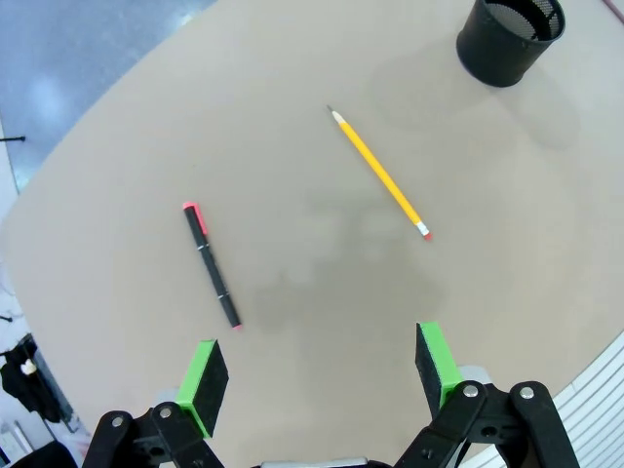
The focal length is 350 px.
Between the yellow-orange pencil @ (377, 173) and the black pen @ (213, 264), the distance is 18.1cm.
The estimated depth of the black pen @ (213, 264) from the camera is 33.8cm.
The yellow-orange pencil @ (377, 173) has a depth from the camera of 32.3cm.
The point at (474, 427) has a depth from the camera of 8.7cm.
The point at (371, 269) appears at a camera distance of 32.8cm.
The range from the camera to the point at (218, 354) is 13.6cm.
Between the point at (239, 292) and the point at (498, 418), the greater distance from the camera belongs to the point at (239, 292).
From the lens, the point at (37, 123) is about 148.9cm away.
